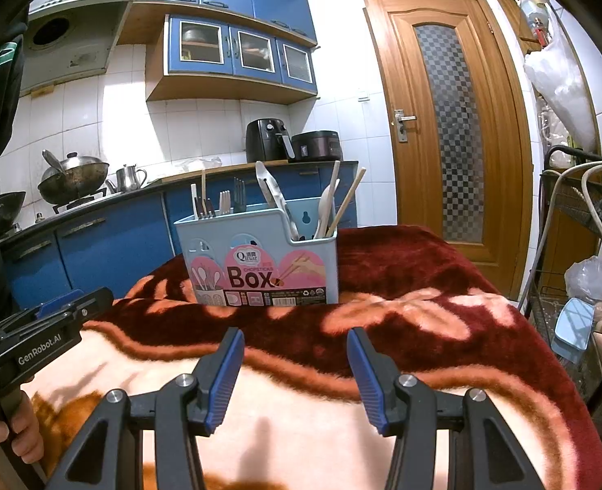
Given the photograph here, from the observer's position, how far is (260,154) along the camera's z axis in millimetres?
1297

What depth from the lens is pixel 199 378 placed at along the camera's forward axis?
74 millimetres

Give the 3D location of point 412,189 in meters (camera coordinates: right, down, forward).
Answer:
(0.593, -0.305, 1.227)

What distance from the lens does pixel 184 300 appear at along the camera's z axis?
14.00 inches

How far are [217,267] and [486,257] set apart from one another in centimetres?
142.6

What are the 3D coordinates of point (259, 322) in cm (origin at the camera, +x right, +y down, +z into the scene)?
(-4.2, 7.8, 24.4)

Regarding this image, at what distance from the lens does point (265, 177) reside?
0.30m

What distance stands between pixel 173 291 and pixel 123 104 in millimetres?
1200

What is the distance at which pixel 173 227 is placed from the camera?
76.2 centimetres

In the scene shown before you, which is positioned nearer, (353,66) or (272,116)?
(353,66)

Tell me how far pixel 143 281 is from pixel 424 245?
0.51 metres

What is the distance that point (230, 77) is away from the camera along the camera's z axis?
1.05 m

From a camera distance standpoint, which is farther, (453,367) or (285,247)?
(285,247)

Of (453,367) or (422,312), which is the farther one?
(422,312)

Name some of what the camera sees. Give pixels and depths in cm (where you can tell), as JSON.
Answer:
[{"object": "wooden door", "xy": [448, 121], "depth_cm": 103.1}, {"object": "black air fryer", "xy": [267, 140], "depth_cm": 127.2}, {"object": "dark rice cooker", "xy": [317, 146], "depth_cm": 144.7}, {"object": "wire rack", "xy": [577, 198]}]

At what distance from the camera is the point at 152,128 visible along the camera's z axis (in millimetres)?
1054

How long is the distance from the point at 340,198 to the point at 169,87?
116.7 cm

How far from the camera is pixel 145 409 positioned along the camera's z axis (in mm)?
57
